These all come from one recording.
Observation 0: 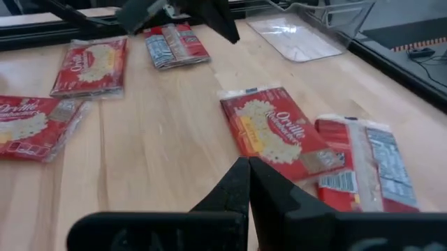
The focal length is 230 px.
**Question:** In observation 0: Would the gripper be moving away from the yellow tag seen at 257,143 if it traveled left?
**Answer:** yes

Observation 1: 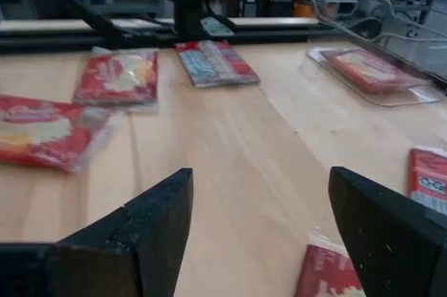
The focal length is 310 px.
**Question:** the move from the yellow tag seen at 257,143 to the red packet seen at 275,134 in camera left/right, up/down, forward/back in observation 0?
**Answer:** right 26 mm, up 11 mm, forward 11 mm

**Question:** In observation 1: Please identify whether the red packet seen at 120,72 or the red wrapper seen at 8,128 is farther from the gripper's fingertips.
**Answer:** the red packet

